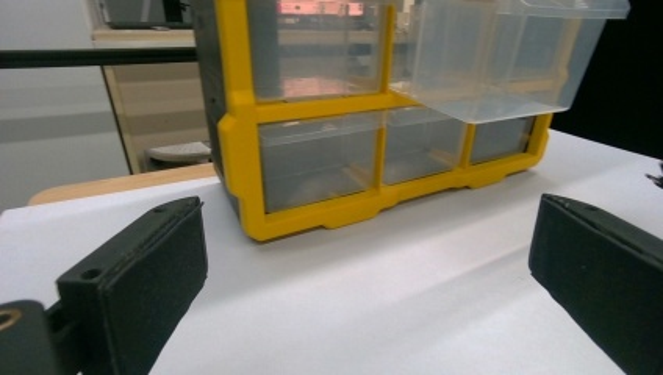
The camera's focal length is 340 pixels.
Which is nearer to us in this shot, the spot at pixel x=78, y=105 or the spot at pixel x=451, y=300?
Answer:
spot at pixel x=451, y=300
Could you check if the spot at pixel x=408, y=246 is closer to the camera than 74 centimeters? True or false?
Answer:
True.
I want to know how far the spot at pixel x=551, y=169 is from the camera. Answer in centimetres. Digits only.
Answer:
45.9
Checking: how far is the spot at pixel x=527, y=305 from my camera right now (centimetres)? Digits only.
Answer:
23.7
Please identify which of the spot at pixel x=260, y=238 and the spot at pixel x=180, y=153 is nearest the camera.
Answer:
spot at pixel x=260, y=238
